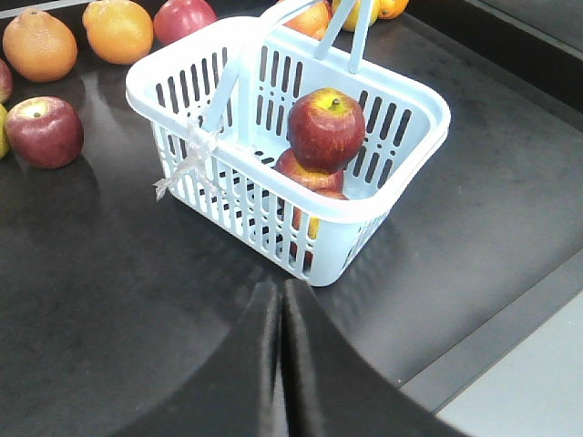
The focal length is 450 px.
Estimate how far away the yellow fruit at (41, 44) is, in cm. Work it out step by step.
True size: about 8.8 cm
Edges: (17, 69), (63, 23)
Size in the image = sqrt((63 - 17)^2 + (69 - 23)^2) = 65 px
Distance = focal length * true size / size in the image = 450 * 8.8 / 65 = 60.9 cm
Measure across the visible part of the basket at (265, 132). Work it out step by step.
True size: about 22.2 cm
Edges: (203, 215), (332, 45)
Size in the image = sqrt((332 - 203)^2 + (215 - 45)^2) = 213 px
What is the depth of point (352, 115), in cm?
40.3
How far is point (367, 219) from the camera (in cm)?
32.7
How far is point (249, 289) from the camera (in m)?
0.43
